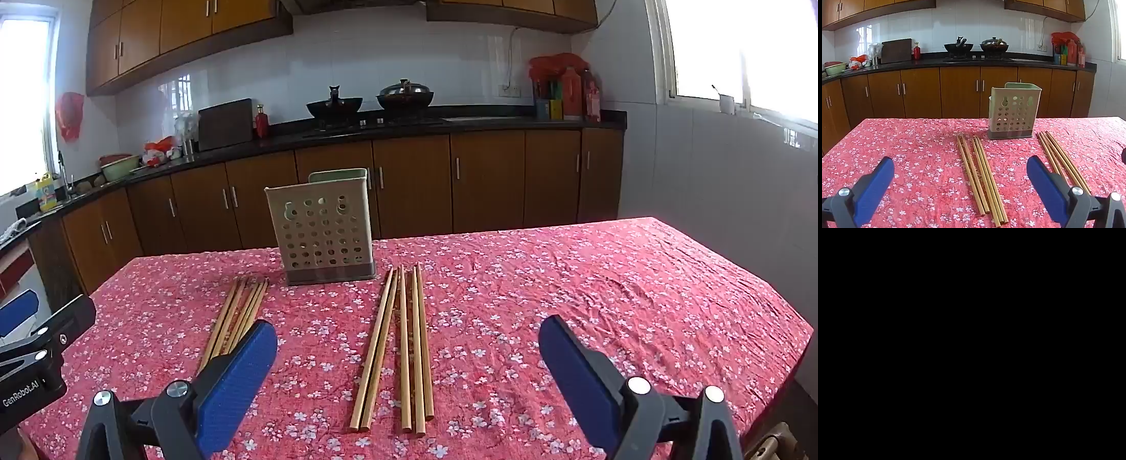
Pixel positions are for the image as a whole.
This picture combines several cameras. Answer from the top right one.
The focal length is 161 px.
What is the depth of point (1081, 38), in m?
1.637
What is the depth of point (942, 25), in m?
1.796
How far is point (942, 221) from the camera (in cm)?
20.2
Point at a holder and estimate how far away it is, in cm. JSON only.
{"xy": [1012, 114], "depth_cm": 40.5}
